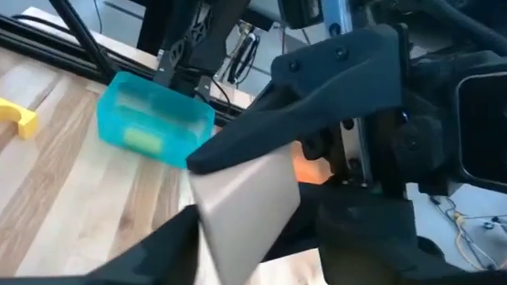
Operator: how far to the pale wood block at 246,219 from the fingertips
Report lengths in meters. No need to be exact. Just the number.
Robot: 0.01
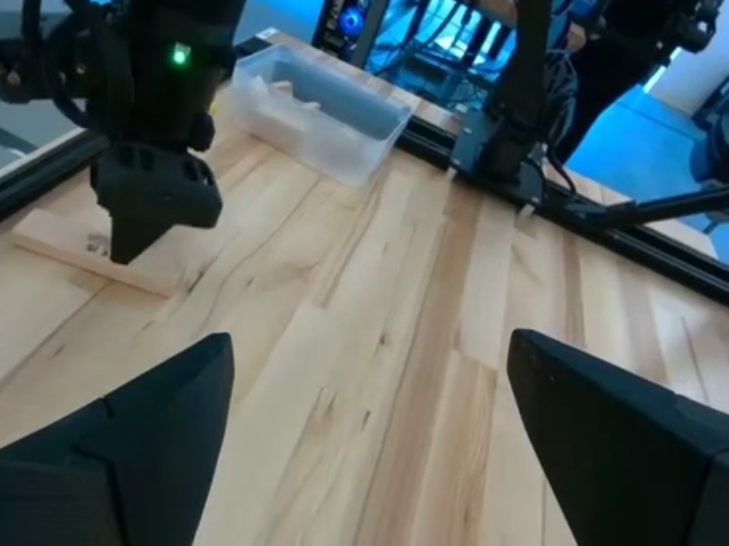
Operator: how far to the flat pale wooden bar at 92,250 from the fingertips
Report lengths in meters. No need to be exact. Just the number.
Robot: 0.33
